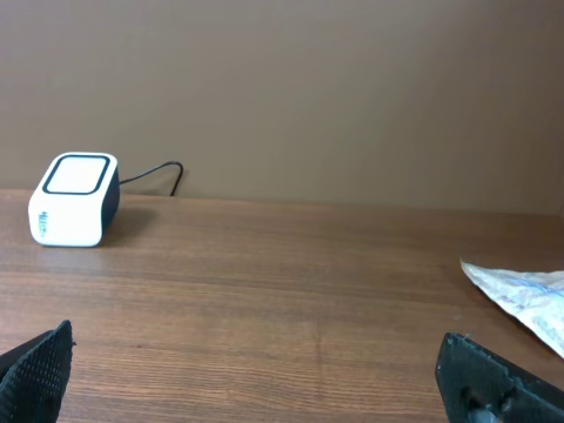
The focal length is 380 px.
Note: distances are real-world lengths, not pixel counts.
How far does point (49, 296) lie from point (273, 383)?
0.248 meters

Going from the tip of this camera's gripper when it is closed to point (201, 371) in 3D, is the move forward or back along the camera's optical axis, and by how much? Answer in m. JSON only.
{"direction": "forward", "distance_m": 0.217}

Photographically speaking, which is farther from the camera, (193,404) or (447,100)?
(447,100)

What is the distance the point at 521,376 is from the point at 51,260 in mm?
483

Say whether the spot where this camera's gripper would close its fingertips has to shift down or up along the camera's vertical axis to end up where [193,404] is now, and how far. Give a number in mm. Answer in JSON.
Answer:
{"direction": "down", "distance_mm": 112}

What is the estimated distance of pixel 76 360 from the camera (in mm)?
309

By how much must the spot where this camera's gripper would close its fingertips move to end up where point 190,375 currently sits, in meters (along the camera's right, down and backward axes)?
(-0.068, 0.100, -0.213)

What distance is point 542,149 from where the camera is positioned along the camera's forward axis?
63.5 cm

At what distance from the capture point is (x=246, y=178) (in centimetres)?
62.6

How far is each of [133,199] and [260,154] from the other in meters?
0.219

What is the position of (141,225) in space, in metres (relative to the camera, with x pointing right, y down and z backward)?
(-0.200, 0.019, -0.529)

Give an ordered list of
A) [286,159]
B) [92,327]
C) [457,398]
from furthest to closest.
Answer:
[286,159] → [92,327] → [457,398]

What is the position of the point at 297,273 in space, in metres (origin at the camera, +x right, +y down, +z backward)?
(0.018, 0.073, -0.454)

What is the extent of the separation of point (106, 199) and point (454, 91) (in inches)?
20.53

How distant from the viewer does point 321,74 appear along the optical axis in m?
0.565

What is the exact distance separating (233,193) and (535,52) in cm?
49.3

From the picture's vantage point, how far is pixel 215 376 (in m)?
0.309

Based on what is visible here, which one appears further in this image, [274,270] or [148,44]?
[148,44]

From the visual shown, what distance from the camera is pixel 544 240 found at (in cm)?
58.2

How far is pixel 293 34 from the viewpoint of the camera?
1.769ft

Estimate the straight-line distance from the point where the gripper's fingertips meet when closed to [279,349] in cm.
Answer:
26.3

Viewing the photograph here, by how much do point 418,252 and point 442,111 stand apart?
23.0 cm

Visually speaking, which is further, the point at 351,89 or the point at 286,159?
the point at 286,159

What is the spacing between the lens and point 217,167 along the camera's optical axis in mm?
615

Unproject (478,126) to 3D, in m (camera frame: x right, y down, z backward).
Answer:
(0.304, -0.132, -0.612)

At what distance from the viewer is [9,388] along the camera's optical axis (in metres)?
0.069

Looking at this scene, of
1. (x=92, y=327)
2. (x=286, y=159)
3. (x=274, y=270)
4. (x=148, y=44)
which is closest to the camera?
(x=92, y=327)
